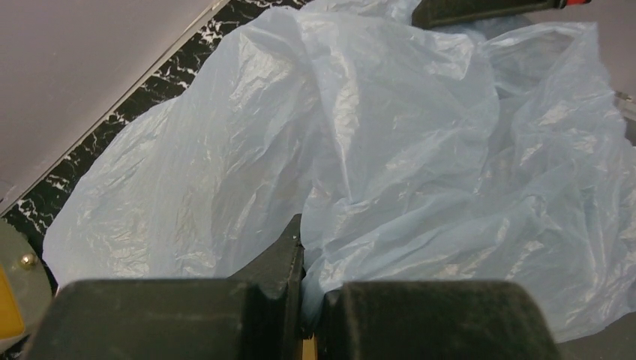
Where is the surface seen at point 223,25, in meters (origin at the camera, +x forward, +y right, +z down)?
(0.701, -0.194, -0.342)

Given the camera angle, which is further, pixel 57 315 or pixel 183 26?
pixel 183 26

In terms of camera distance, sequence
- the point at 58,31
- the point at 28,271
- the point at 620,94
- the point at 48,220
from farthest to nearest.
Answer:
the point at 620,94 > the point at 48,220 > the point at 58,31 > the point at 28,271

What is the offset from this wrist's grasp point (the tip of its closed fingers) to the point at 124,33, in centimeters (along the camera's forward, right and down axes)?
(44.9, -34.7, -29.8)

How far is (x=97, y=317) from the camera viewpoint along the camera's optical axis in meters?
0.031

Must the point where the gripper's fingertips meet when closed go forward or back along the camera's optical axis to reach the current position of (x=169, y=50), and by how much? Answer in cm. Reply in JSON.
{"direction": "forward", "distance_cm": 53.2}

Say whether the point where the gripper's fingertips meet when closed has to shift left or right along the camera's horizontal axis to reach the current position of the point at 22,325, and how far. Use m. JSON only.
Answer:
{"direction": "left", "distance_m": 0.351}

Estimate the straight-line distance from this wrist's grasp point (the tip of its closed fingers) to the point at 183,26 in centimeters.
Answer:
70.8

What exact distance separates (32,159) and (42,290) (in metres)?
0.251

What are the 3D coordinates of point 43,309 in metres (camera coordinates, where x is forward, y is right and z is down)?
(0.437, -0.367, 0.172)

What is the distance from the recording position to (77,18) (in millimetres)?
521

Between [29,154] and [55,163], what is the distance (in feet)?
0.129

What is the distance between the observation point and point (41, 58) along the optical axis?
0.506 meters

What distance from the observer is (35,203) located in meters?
0.560

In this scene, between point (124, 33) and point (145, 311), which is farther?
point (124, 33)

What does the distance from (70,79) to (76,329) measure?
68.9cm

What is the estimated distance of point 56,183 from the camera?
0.573 metres

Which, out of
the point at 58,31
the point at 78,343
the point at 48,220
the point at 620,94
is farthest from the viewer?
the point at 620,94

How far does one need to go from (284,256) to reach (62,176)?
2.153 ft

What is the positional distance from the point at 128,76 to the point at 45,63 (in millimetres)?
145

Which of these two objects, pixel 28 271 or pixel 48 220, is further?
pixel 48 220

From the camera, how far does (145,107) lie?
24.71 inches

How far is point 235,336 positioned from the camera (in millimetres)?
31

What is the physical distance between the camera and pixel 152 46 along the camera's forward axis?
66.0cm

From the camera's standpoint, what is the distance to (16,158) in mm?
548

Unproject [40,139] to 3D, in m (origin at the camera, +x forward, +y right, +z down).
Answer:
(0.564, -0.479, -0.078)

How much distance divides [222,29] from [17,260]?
0.552m
